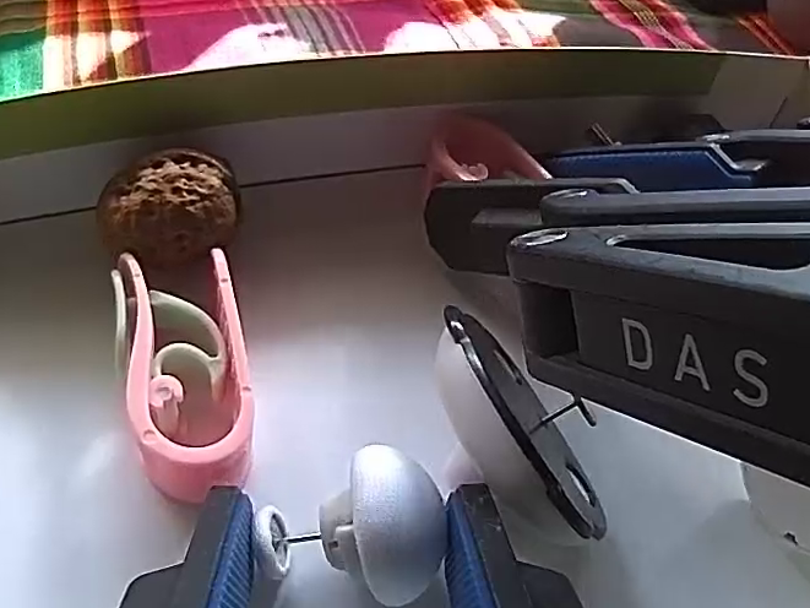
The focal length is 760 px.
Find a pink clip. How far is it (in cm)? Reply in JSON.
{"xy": [164, 410], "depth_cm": 12.3}
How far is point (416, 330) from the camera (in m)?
0.156
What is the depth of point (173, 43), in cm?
20.9
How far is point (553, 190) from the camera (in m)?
0.128
